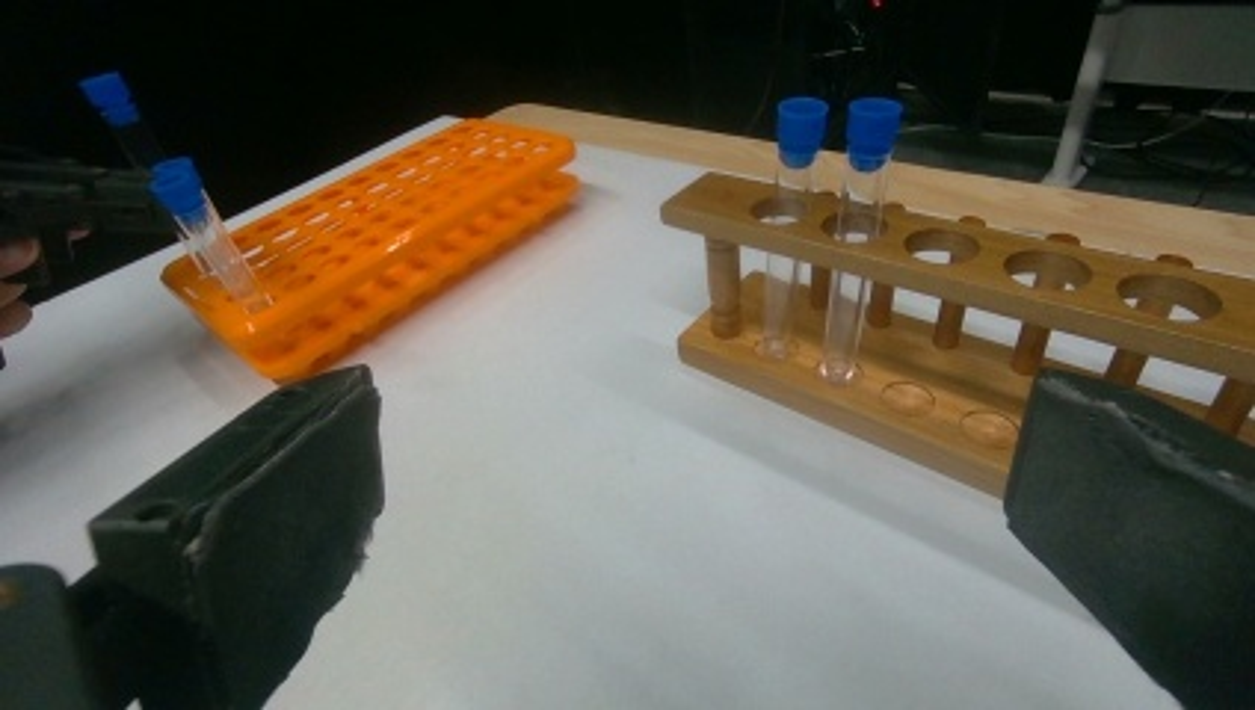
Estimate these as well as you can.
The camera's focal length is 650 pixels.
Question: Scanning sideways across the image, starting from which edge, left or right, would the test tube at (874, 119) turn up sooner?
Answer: right

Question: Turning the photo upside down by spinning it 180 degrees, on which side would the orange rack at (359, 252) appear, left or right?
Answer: right

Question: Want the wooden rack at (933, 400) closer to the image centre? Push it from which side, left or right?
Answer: right

